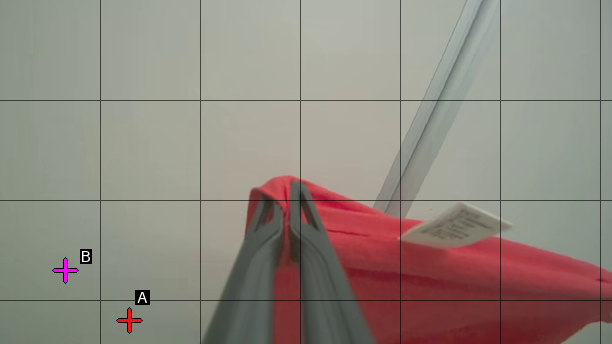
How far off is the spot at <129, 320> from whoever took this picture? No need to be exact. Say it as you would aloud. Three hundred seventy-nine millimetres
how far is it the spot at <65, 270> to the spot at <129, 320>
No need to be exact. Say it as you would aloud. One hundred eighteen millimetres
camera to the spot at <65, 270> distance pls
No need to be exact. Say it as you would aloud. Three hundred thirty-nine millimetres
